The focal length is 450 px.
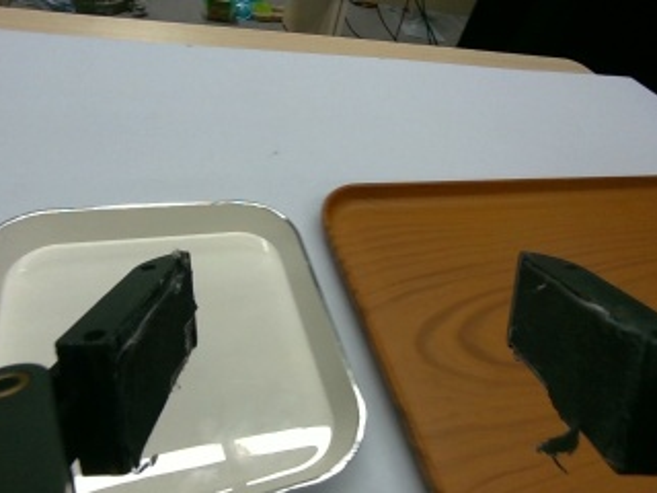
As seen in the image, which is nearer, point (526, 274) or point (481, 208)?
point (526, 274)

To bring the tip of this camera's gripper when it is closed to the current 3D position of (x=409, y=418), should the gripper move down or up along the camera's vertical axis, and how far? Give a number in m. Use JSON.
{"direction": "down", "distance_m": 0.069}

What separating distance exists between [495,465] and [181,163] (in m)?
0.25

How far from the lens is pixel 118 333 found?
0.07 metres

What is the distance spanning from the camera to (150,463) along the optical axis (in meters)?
0.17

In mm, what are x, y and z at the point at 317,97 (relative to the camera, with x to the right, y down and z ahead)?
(-10, -131, 390)

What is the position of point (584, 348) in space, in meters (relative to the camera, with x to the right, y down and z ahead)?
(0.043, 0.017, 0.076)

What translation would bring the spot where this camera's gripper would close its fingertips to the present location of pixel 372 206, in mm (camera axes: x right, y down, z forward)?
(22, -34, 189)

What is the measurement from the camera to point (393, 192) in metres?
0.31

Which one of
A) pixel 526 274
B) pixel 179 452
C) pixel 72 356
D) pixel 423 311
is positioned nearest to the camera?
pixel 72 356

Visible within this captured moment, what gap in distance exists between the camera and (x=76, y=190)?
256 mm

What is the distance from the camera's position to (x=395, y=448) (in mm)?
194

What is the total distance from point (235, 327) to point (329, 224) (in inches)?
3.47

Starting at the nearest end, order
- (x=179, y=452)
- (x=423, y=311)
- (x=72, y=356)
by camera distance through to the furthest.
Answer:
(x=72, y=356) < (x=179, y=452) < (x=423, y=311)

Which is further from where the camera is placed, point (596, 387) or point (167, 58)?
point (167, 58)

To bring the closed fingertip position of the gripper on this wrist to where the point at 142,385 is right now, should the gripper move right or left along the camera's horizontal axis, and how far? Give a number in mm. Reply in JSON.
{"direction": "left", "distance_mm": 38}

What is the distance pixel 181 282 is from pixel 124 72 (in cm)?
32.6

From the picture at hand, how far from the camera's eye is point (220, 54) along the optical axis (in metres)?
0.40

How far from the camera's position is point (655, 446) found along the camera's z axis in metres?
0.07

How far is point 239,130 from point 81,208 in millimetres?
133

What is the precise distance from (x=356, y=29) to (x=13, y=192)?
209.2cm

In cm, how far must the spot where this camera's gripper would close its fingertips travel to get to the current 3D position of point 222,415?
11.2

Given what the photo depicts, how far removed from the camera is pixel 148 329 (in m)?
0.07

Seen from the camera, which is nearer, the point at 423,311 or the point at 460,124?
the point at 423,311

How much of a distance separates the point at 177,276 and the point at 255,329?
0.445ft

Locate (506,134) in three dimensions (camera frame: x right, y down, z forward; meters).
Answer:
(0.169, -0.107, 0.427)

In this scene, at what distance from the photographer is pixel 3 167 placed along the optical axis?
0.26 metres
